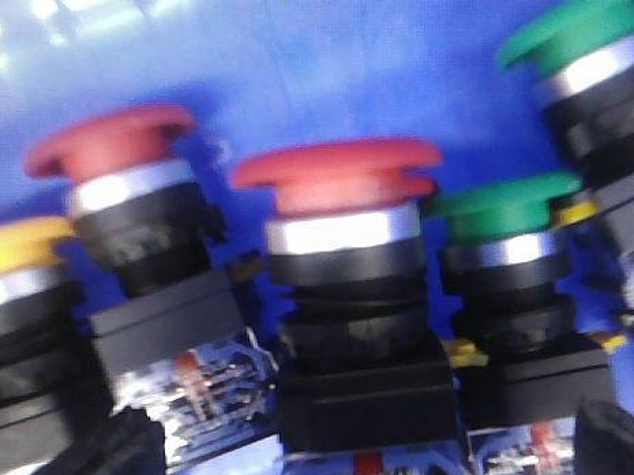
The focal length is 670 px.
**what length is the red dome cap located at (x=130, y=137)
Roughly is fine. Tell me briefly.**
Roughly 4 cm at its longest.

**What's the grasp width for the red dome cap located at (x=130, y=137)? Roughly is fine. Tell me briefly.**
I'd put it at 1 cm.

**Estimate the camera's range to the red dome cap located at (x=130, y=137). Roughly is fine. Tell me briefly.**
14 cm or so.

